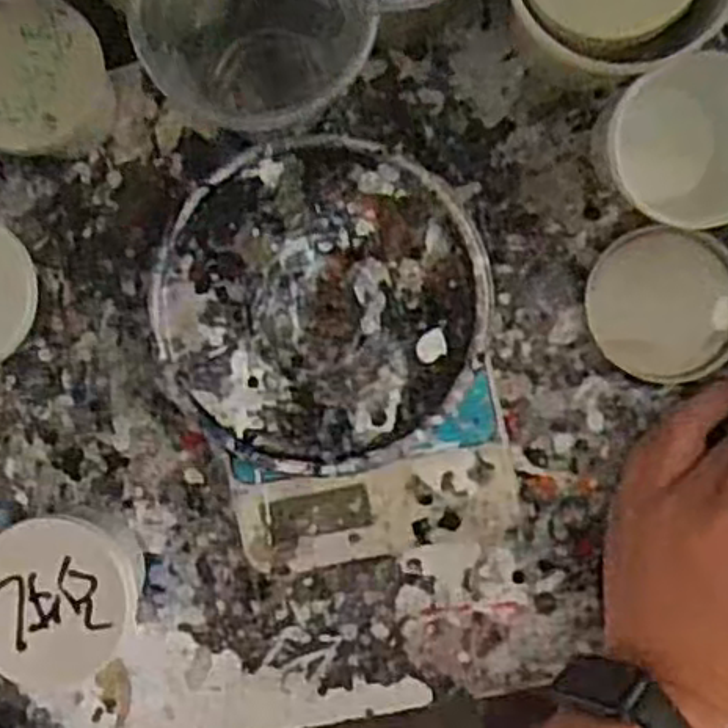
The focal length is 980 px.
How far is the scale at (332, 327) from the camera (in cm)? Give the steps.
Opposite edges: (329, 133), (329, 566)
Actual size ≈ 20.4 cm
Size in pixels = 566 - 133 = 433 px
Distance = focal length × actual size / size in pixels = 980 × 20.4 / 433 = 46.2 cm
